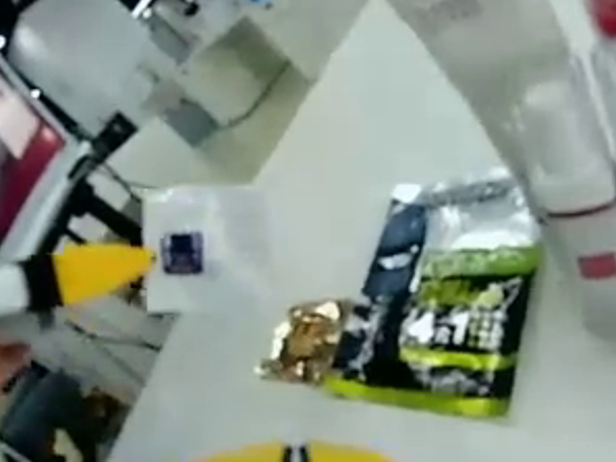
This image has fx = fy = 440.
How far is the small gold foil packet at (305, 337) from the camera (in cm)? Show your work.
True span ≈ 6.0 cm
Edges: (290, 382), (318, 301)
Apparent span = √((318 − 290)² + (382 − 301)²) = 86 px
Distance from the camera = focal length × true span ÷ apparent span = 440 × 6.0 ÷ 86 = 30.7 cm
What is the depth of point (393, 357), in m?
0.233
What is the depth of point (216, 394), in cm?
32.8
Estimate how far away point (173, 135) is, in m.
2.151
